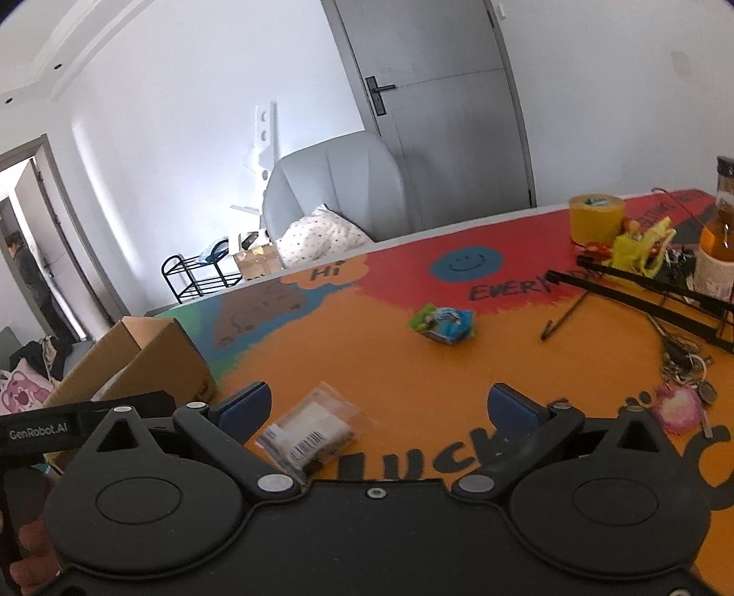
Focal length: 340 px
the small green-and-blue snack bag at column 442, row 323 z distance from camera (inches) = 12
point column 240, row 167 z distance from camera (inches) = 75
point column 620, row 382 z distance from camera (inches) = 8
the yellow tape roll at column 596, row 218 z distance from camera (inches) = 14
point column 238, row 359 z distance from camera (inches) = 16
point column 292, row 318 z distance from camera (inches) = 18
